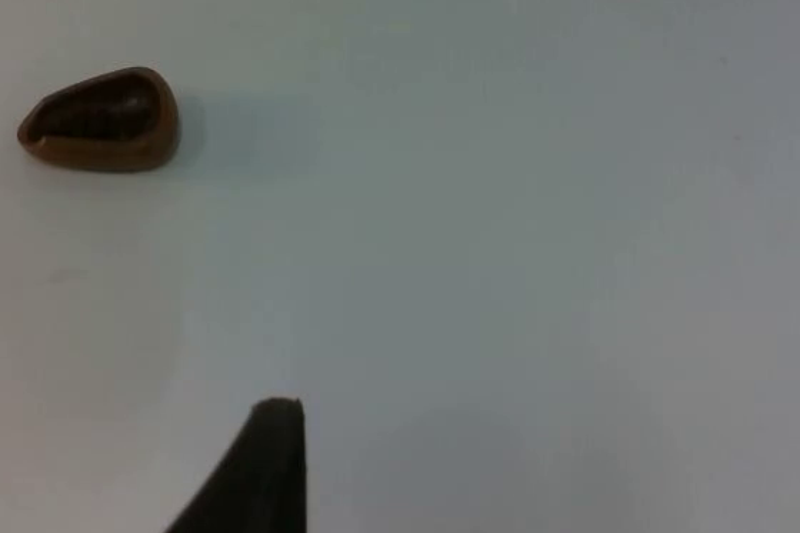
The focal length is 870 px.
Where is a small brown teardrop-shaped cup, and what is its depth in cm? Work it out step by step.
Location: (112, 122)
Endpoints: (25, 119), (179, 119)
Size in the image = 179 − 25 = 154 px
True size ≈ 9.1 cm
Distance = focal length × true size / size in the image = 870 × 9.1 / 154 = 51.4 cm
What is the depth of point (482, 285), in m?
0.47
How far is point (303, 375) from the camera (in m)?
0.44
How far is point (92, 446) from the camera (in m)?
0.42
